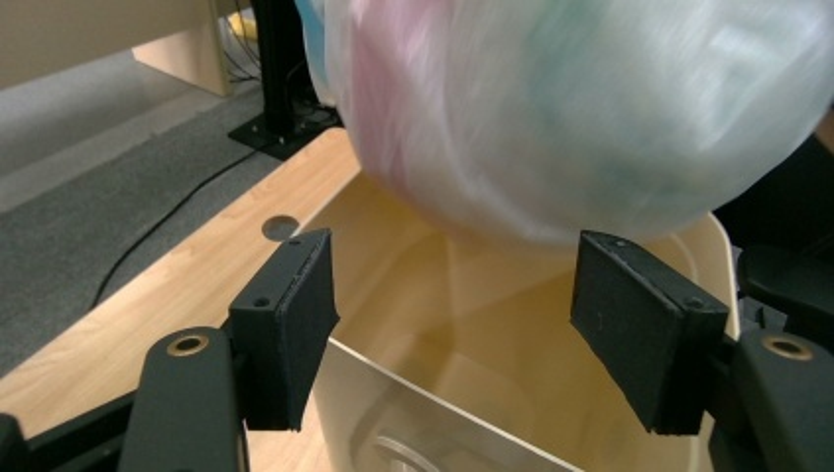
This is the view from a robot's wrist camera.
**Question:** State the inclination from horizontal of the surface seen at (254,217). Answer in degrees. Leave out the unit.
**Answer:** 0

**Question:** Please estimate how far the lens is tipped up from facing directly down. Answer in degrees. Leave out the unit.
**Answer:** 44

